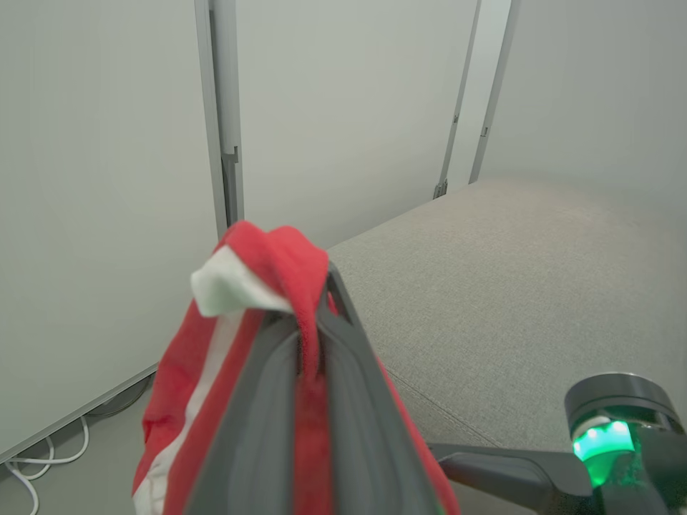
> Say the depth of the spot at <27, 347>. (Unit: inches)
~20.0 inches
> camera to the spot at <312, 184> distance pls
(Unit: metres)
~0.909 metres
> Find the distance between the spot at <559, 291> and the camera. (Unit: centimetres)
~54.0 centimetres
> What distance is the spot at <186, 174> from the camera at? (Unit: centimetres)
~62.4 centimetres
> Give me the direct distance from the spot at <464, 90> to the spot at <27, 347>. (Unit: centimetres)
~147.6 centimetres
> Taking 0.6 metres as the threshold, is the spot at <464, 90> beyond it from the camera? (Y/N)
Y
